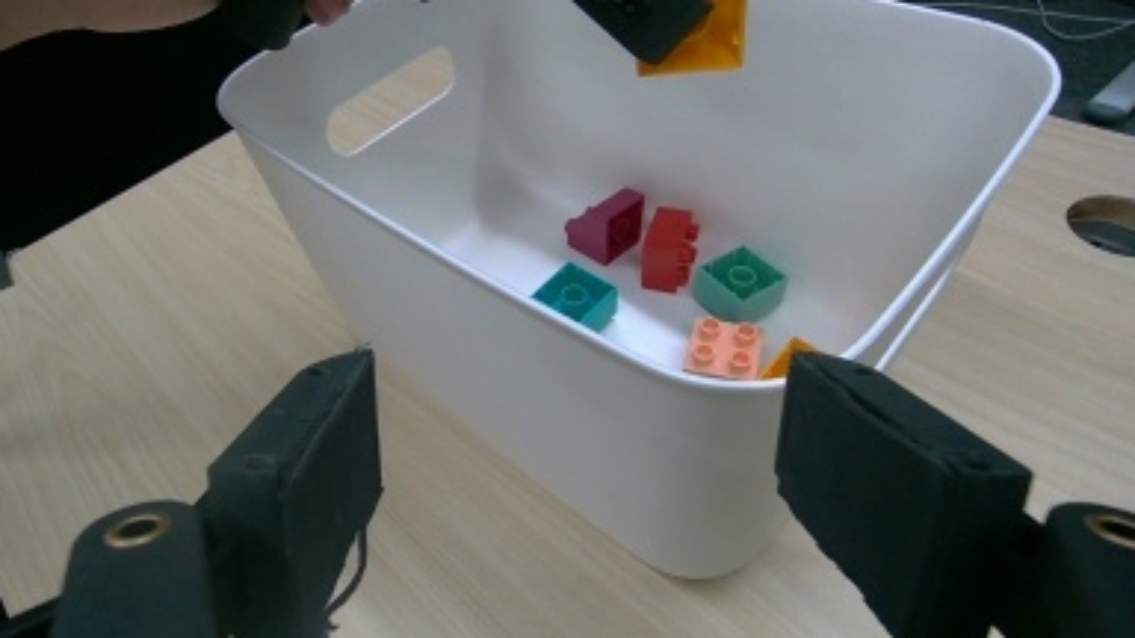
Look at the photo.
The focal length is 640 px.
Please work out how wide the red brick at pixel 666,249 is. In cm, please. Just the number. 2.7
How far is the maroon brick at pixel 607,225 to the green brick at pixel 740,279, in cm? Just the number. 7.3
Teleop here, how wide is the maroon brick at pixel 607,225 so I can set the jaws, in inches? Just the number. 1.7
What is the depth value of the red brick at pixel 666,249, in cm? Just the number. 32.2
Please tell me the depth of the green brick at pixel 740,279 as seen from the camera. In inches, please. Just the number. 12.7
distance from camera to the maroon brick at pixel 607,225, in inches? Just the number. 13.3
